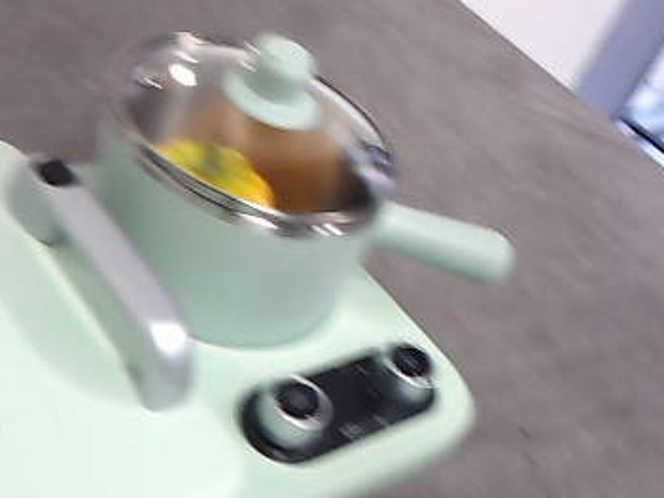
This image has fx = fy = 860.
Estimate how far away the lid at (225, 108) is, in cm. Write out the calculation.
Real size: about 15.2 cm
Opposite edges: (140, 53), (377, 205)
Size in pixels = sqrt((377 - 140)^2 + (205 - 53)^2) = 282 px
Distance = focal length * real size / size in pixels = 860 * 15.2 / 282 = 46.4 cm
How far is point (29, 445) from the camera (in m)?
0.341
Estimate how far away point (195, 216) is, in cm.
40.3
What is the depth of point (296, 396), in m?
0.429
